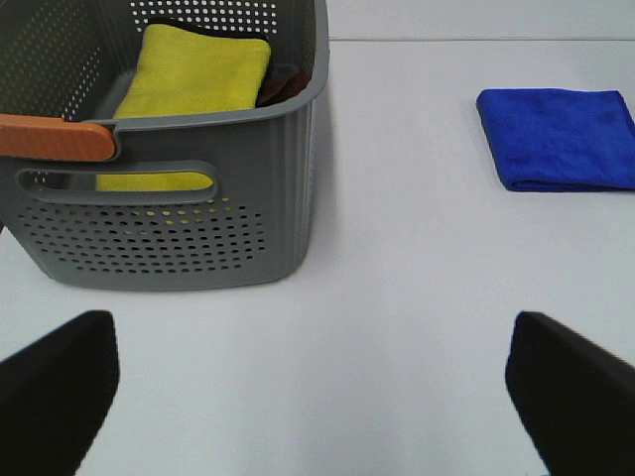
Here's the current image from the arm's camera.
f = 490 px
Operator: Depth of the orange grip @ (55, 139) from the viewer?
Robot: Seen from the camera, the orange grip @ (55, 139) lies at a depth of 25 cm.
Operator: Find which of the yellow towel @ (193, 80) and the surface at (168, 258) lies farther from the camera.
Robot: In terms of distance to the camera, between the yellow towel @ (193, 80) and the surface at (168, 258) the larger belongs to the yellow towel @ (193, 80).
Operator: How far does the surface at (427, 41) lie from the point of view of this shot?
Robot: The surface at (427, 41) has a depth from the camera of 65 cm.
Operator: which is deeper the surface at (51, 424) or the surface at (454, 322)
Robot: Of the surface at (51, 424) and the surface at (454, 322), the one with the larger depth is the surface at (454, 322).
Operator: Which sits further from the lens, the surface at (416, 39) or the surface at (509, 314)?
Robot: Ranking the surface at (509, 314) and the surface at (416, 39) by depth, the farther comes out as the surface at (416, 39).
Operator: need distance the surface at (248, 281) to the orange grip @ (55, 139)
Robot: Between the surface at (248, 281) and the orange grip @ (55, 139), the distance is 19 cm.
Operator: Tell me the distance from the viewpoint to the surface at (248, 281).
Robot: The surface at (248, 281) appears at a camera distance of 39 cm.
